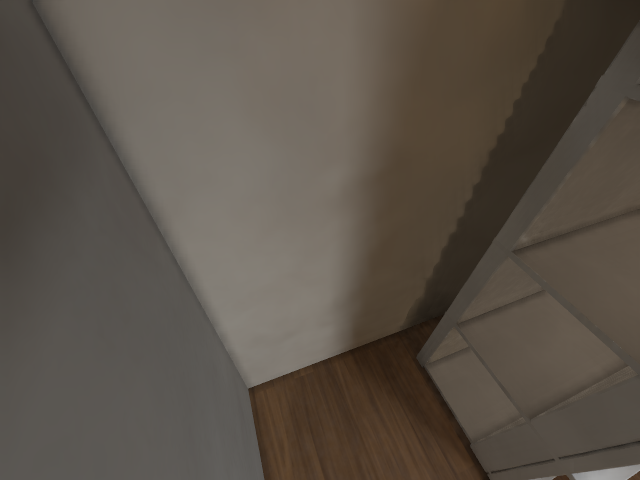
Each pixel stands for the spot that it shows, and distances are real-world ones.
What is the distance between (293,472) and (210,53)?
1.838 m

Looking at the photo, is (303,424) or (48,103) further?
(303,424)

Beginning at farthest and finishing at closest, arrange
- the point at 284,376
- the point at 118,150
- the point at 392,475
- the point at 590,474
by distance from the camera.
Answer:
1. the point at 284,376
2. the point at 392,475
3. the point at 590,474
4. the point at 118,150

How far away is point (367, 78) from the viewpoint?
673mm

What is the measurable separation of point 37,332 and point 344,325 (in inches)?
57.56

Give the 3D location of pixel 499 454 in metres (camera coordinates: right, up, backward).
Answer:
(0.860, -1.028, -1.334)

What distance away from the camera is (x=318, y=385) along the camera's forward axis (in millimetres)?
1762

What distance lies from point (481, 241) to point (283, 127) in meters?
1.291

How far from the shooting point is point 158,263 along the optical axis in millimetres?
674

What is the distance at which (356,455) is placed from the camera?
1.519 m

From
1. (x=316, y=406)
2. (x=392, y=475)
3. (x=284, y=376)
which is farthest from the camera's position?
(x=284, y=376)

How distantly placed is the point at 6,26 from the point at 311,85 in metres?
0.479

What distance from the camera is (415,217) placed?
3.719 ft

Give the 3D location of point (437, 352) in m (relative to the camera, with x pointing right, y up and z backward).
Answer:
(0.708, -0.678, -1.677)

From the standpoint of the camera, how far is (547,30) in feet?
2.490

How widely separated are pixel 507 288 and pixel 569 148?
2.430ft

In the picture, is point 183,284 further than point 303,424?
No

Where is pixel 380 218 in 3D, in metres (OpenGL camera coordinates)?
(0.230, 0.082, -1.057)

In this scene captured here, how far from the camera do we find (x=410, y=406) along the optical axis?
1.687 metres

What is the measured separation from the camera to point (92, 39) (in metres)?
0.464

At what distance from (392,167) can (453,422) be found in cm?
159.3

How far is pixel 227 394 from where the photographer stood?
3.541ft

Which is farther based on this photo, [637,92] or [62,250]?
[637,92]
